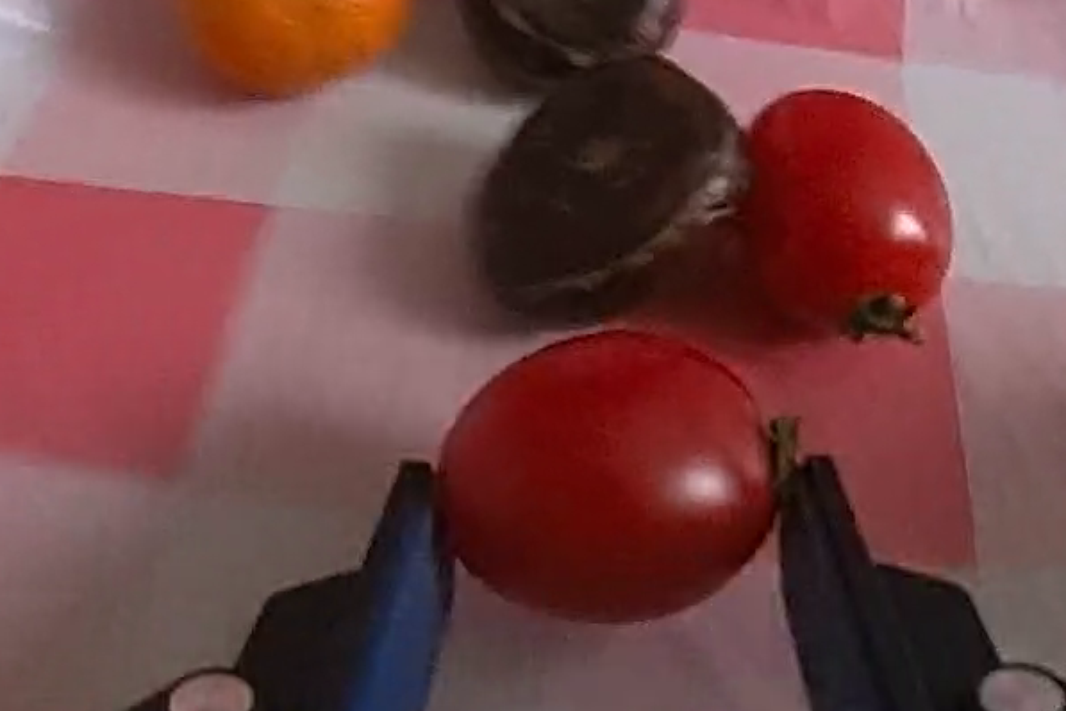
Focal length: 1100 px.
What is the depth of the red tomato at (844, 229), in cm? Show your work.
True span ≈ 3.7 cm
Edge pixels: (844, 92), (844, 336)
Apparent span = 336 - 92 = 244 px
Depth = focal length × true span / apparent span = 1100 × 3.7 / 244 = 16.7 cm
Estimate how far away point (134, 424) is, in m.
0.15
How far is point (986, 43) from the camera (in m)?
0.22
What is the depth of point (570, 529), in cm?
11.1
